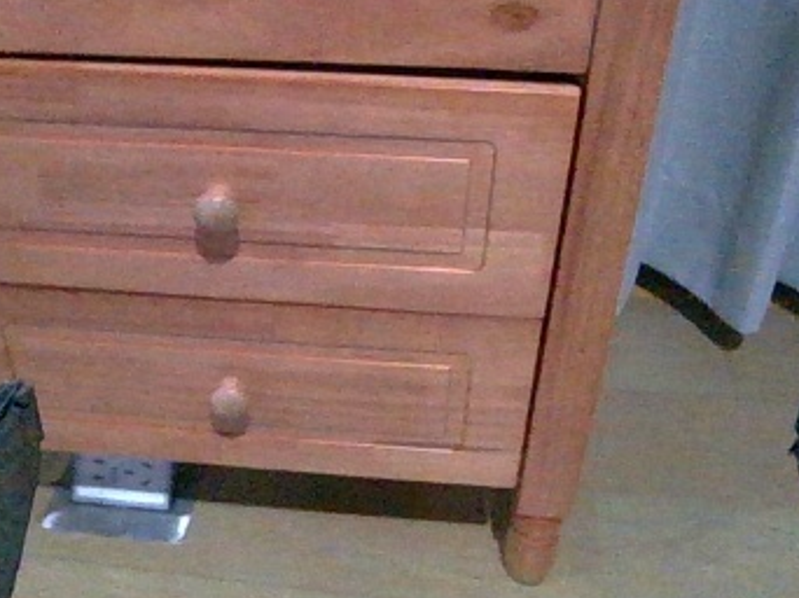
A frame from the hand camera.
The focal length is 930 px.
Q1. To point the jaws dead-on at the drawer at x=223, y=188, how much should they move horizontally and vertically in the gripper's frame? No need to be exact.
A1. 71 mm to the left / 175 mm down

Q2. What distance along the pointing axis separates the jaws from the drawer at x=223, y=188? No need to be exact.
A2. ~371 mm

